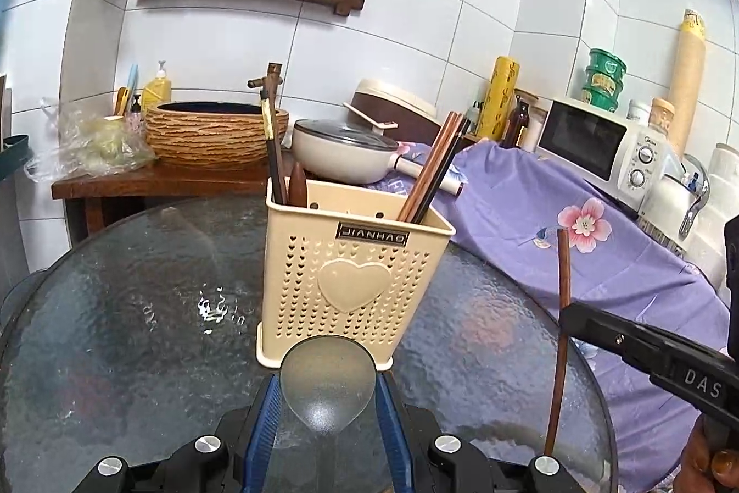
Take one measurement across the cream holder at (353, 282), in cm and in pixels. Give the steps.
Physical size ~ 13.2 cm
Opposite edges: (264, 272), (428, 283)
Size in pixels = sqrt((428 - 264)**2 + (283 - 272)**2) = 164 px
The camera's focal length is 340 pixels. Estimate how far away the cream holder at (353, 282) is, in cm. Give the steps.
Distance from the camera = focal length * physical size / size in pixels = 340 * 13.2 / 164 = 27.4 cm
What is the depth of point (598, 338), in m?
0.13
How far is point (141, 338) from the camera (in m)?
0.29
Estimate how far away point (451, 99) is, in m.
1.14
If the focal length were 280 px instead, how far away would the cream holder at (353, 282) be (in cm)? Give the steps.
Distance from the camera = focal length * physical size / size in pixels = 280 * 13.2 / 164 = 22.5 cm
